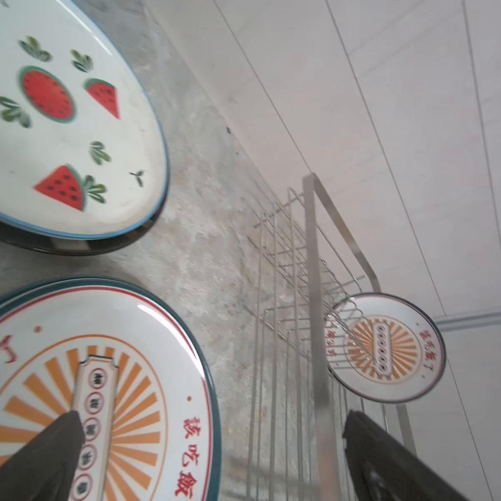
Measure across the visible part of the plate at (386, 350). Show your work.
True size ≈ 17.3 cm
Opposite edges: (379, 293), (390, 403)
Size in the image = √((390 − 379)² + (403 − 293)²) = 111 px
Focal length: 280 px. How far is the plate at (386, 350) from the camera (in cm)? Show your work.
Distance = focal length × true size ÷ size in the image = 280 × 17.3 ÷ 111 = 43.6 cm
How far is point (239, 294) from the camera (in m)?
0.371
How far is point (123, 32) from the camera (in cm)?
33.5
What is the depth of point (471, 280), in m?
0.682
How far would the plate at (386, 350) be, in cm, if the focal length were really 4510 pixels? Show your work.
Distance = focal length × true size ÷ size in the image = 4510 × 17.3 ÷ 111 = 702.9 cm
